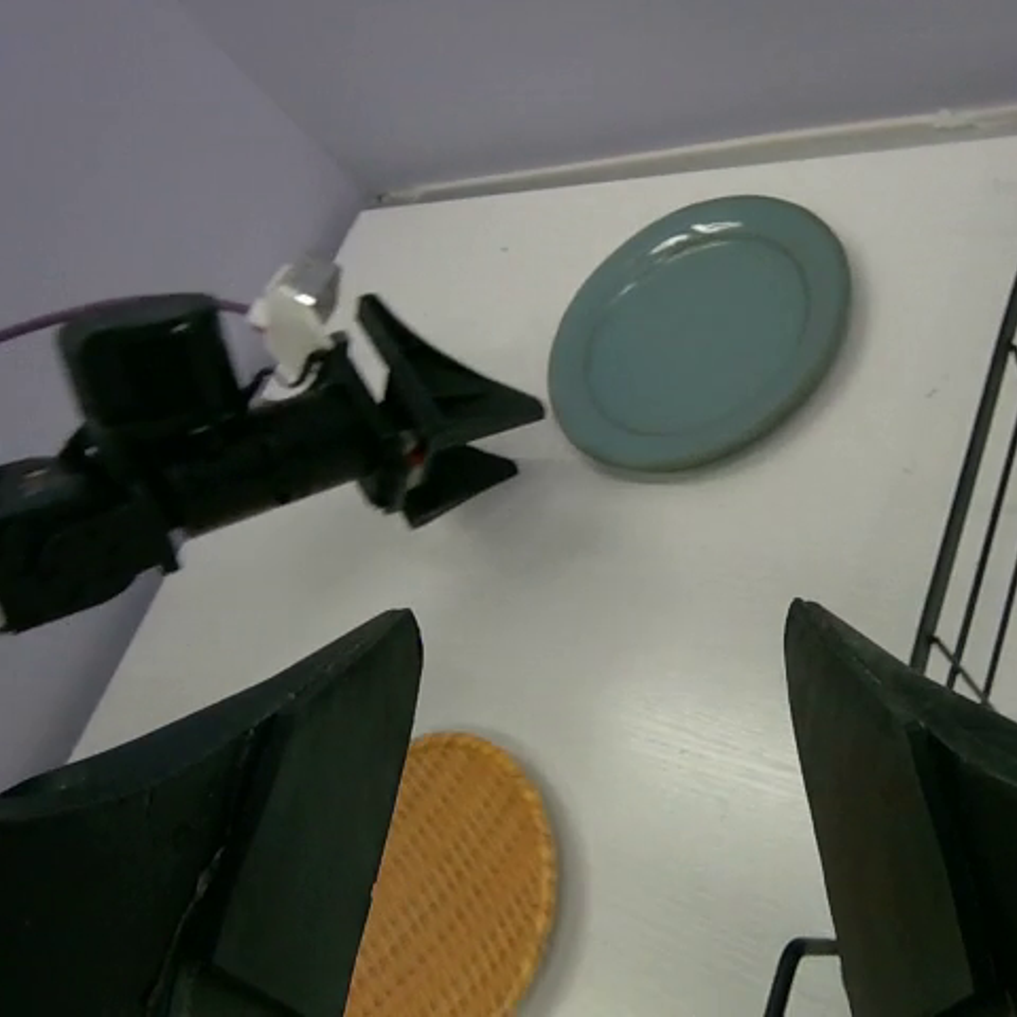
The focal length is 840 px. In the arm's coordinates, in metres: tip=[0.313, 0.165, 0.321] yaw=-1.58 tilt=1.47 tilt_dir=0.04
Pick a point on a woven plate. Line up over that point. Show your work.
Woven plate: at (448, 880)
Where the gripper would land: (939, 880)
Offset right in the picture ≈ -0.265 m
Offset up in the picture ≈ 0.023 m
Picture right, in the arm's axes = (cos(yaw), sin(yaw)) = (cos(-1.58), sin(-1.58)) = (-0.009, -1.000)
Picture up, in the arm's axes = (-sin(yaw), cos(yaw)) = (1.000, -0.009)
Move = offset right · picture right + offset up · picture up = -0.265 · (-0.009, -1.000) + 0.023 · (1.000, -0.009) = (0.025, 0.265) m
Target = tip + move = (0.313, 0.165) + (0.025, 0.265) = (0.338, 0.430) m
Length of the move = √(0.025² + 0.265²) = 0.266 m
Already lined up (within 0.02 m)? 0.266 ≥ 0.02, so no
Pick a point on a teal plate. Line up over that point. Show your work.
Teal plate: at (696, 333)
Where the gripper would land: (939, 880)
Offset right in the picture ≈ -0.083 m
Offset up in the picture ≈ 0.347 m
Picture right, in the arm's axes = (cos(yaw), sin(yaw)) = (cos(-1.58), sin(-1.58)) = (-0.009, -1.000)
Picture up, in the arm's axes = (-sin(yaw), cos(yaw)) = (1.000, -0.009)
Move = offset right · picture right + offset up · picture up = -0.083 · (-0.009, -1.000) + 0.347 · (1.000, -0.009) = (0.348, 0.080) m
Target = tip + move = (0.313, 0.165) + (0.348, 0.080) = (0.661, 0.245) m
Length of the move = √(0.348² + 0.080²) = 0.357 m
Already lined up (within 0.02 m)? 0.357 ≥ 0.02, so no
